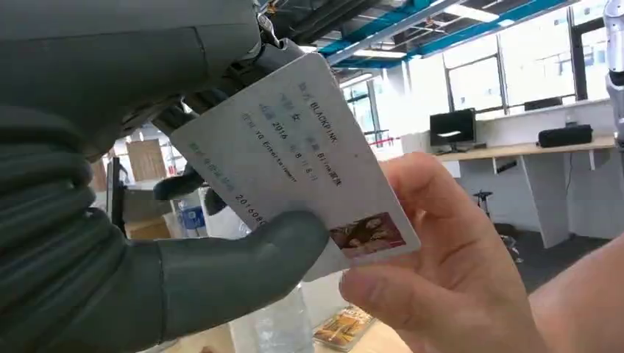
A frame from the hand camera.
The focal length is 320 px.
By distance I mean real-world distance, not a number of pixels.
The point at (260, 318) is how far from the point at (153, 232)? Approx. 76.4 centimeters.
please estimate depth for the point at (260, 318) Approx. 37.3 centimeters.
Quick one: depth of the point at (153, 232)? Approx. 100.1 centimeters.
